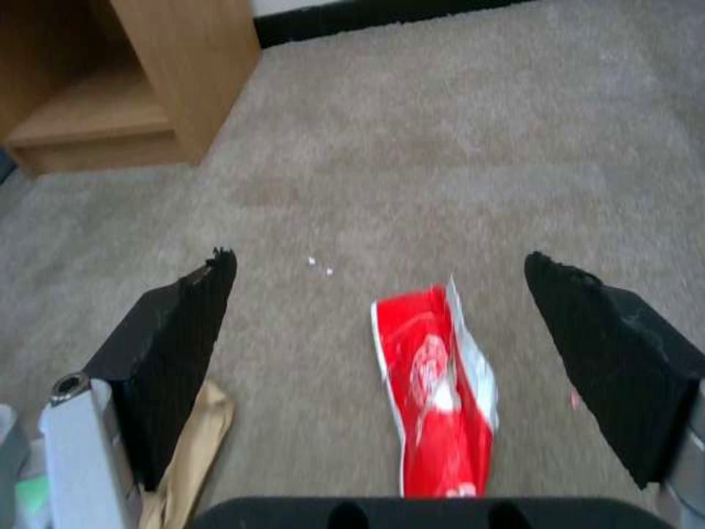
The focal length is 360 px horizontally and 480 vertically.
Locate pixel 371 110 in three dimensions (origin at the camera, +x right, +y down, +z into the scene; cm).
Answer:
(2.8, -19.0, 58.1)

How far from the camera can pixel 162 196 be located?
1.893 feet

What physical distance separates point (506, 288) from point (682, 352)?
29.6 centimetres

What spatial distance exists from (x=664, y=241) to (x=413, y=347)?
268 mm

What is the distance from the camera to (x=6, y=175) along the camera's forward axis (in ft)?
2.366

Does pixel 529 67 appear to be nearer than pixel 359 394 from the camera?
No

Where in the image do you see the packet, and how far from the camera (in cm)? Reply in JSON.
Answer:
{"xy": [432, 383], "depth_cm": 27.8}

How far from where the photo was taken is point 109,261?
516 millimetres

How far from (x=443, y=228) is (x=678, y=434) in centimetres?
35.3

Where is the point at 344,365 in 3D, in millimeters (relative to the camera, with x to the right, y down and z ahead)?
(-9, 73, 351)

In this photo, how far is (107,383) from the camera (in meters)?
0.069

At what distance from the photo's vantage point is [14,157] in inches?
26.60

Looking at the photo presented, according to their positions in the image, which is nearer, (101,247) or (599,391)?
(599,391)

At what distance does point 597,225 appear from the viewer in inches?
14.79

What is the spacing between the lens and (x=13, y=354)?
457 millimetres

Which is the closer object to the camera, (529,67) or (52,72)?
(529,67)

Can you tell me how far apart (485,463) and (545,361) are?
116mm

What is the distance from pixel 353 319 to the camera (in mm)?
378
